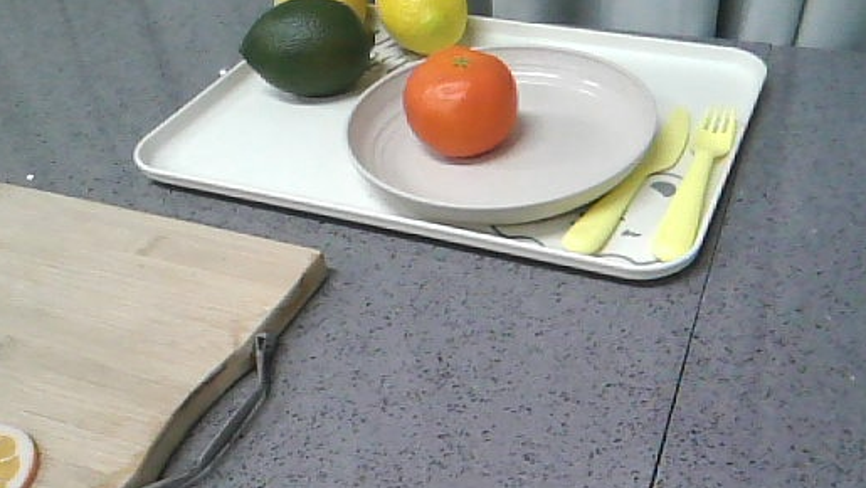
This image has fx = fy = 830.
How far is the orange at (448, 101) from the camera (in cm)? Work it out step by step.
True span ≈ 7.0 cm
Edges: (404, 101), (517, 101)
Span in the image = 517 - 404 = 113 px
Distance = focal length · true span / span in the image = 830 · 7.0 / 113 = 51.4 cm
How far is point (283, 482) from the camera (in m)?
0.372
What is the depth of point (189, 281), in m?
0.450
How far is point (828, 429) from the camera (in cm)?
37.9
